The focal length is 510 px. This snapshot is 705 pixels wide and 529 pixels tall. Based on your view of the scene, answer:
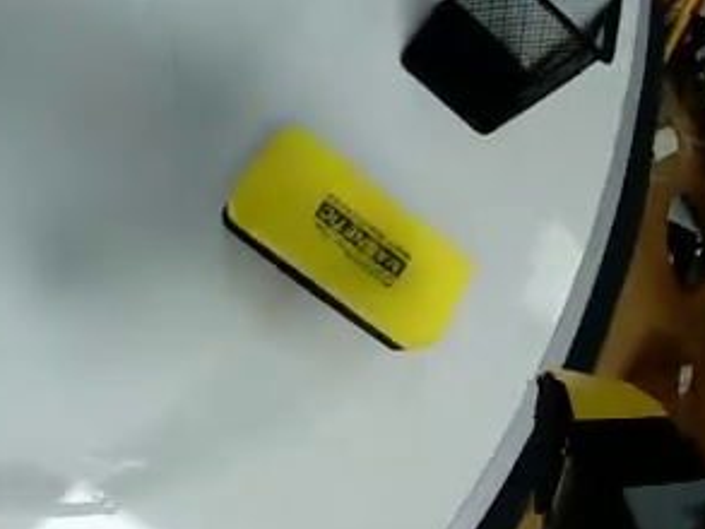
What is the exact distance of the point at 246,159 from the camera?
0.226 meters

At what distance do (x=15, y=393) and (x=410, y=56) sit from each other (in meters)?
0.262

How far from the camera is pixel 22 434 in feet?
0.552

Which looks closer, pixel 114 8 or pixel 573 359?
pixel 114 8

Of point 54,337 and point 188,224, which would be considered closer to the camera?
point 54,337

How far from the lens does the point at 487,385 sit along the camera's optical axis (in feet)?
0.849

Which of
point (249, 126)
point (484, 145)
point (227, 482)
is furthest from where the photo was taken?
point (484, 145)

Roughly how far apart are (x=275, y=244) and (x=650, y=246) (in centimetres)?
174.0

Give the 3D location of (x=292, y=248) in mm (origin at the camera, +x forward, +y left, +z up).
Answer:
(215, 25, 7)

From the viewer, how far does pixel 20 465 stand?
16.5 centimetres

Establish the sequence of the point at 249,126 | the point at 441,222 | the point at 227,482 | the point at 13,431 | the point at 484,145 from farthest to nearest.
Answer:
1. the point at 484,145
2. the point at 441,222
3. the point at 249,126
4. the point at 227,482
5. the point at 13,431

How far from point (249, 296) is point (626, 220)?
0.274 meters

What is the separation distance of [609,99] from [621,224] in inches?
4.07

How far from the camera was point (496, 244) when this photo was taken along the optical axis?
277 millimetres

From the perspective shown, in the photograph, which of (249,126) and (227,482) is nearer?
(227,482)

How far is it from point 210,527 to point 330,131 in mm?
195

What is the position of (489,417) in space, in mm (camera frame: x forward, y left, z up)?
(257, -75, -83)

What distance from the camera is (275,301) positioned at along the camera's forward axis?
0.725 feet

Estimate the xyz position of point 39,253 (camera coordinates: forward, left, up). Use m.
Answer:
(0.182, 0.128, 0.000)

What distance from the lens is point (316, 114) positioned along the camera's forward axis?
24.5 centimetres

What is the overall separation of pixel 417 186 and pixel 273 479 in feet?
0.522

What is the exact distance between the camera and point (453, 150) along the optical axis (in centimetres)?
27.6

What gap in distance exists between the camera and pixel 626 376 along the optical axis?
4.619 feet
